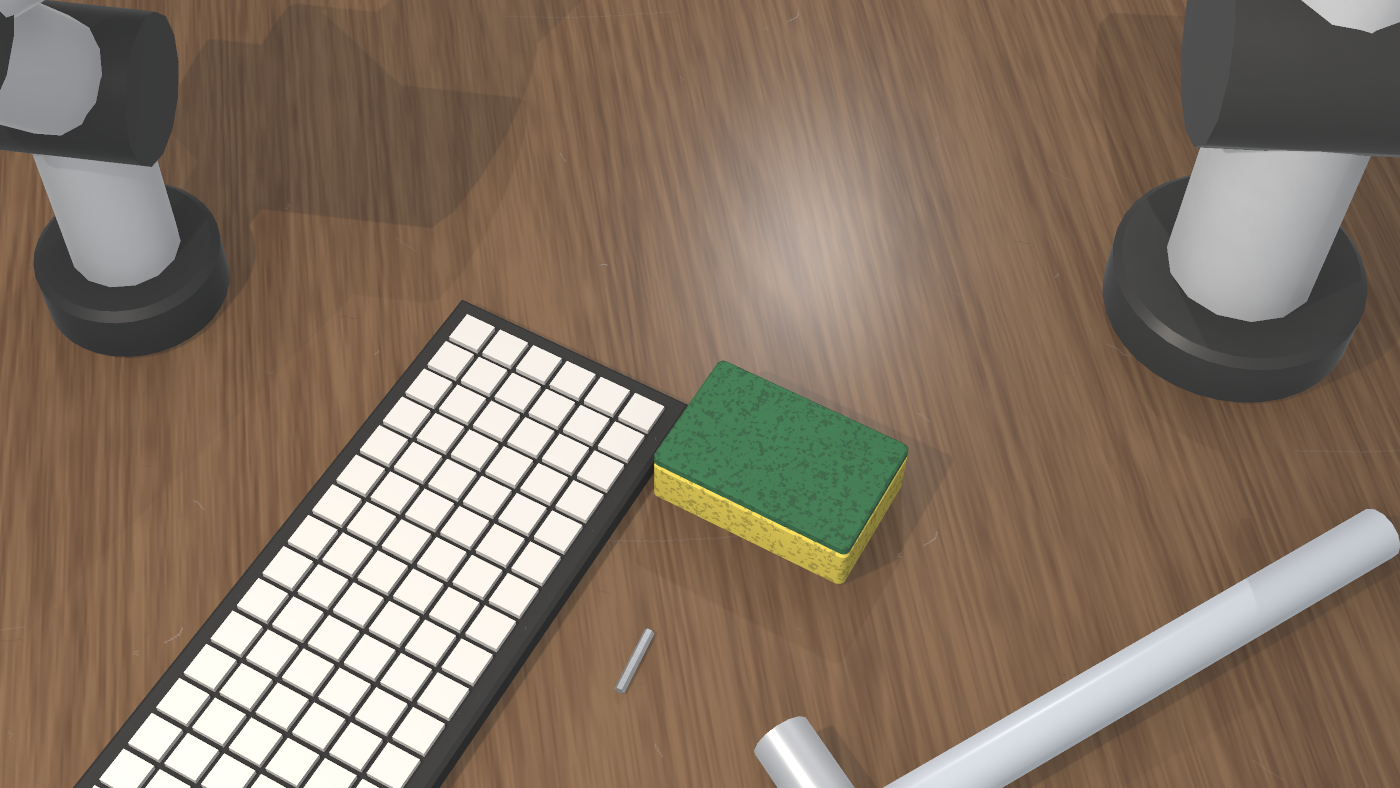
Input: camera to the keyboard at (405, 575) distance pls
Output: ~89.1 centimeters
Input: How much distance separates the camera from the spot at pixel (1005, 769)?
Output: ~83.5 centimeters
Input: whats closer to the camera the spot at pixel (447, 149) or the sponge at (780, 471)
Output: the sponge at (780, 471)
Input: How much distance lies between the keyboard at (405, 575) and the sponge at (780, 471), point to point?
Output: ~17.5 centimeters
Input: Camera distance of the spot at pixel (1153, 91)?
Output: ~109.5 centimeters
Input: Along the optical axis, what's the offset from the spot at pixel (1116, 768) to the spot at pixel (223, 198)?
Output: ~17.5 centimeters
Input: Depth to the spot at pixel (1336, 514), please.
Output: ~93.8 centimeters
